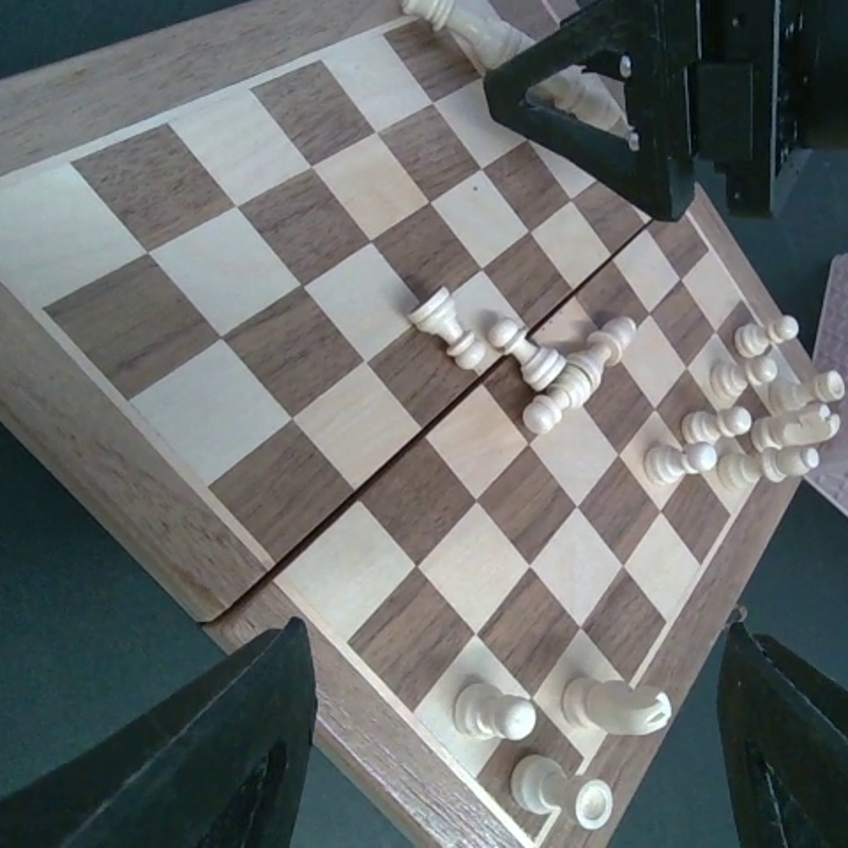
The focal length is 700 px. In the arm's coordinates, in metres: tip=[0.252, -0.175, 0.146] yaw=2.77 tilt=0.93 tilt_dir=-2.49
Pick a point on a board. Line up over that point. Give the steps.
Board: at (518, 560)
Going straight down, the gripper lands at: (278, 655)
Error right in the image ≈ 0.077 m
Error up in the image ≈ 0.031 m
Image right, in the arm's axes = (cos(yaw), sin(yaw)) = (cos(2.77), sin(2.77)) = (-0.932, 0.363)
Image up, in the arm's axes = (-sin(yaw), cos(yaw)) = (-0.363, -0.932)
Move = error right · image right + error up · image up = 0.077 · (-0.932, 0.363) + 0.031 · (-0.363, -0.932) = (-0.083, -0.001) m
New position = tip + move = (0.252, -0.175) + (-0.083, -0.001) = (0.169, -0.176) m
Length of the move = √((-0.083)² + (-0.001)²) = 0.083 m
Lined up before moving (within 0.02 m)? 0.083 ≥ 0.02, so no
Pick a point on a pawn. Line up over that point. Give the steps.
Pawn: at (545, 790)
Going straight down, the gripper lands at: (278, 655)
Error right in the image ≈ 0.079 m
Error up in the image ≈ -0.038 m
Image right, in the arm's axes = (cos(yaw), sin(yaw)) = (cos(2.77), sin(2.77)) = (-0.932, 0.363)
Image up, in the arm's axes = (-sin(yaw), cos(yaw)) = (-0.363, -0.932)
Move = error right · image right + error up · image up = 0.079 · (-0.932, 0.363) + (-0.038) · (-0.363, -0.932) = (-0.060, 0.064) m
New position = tip + move = (0.252, -0.175) + (-0.060, 0.064) = (0.192, -0.111) m
Length of the move = √((-0.060)² + 0.064²) = 0.088 m
Lined up before moving (within 0.02 m)? 0.088 ≥ 0.02, so no
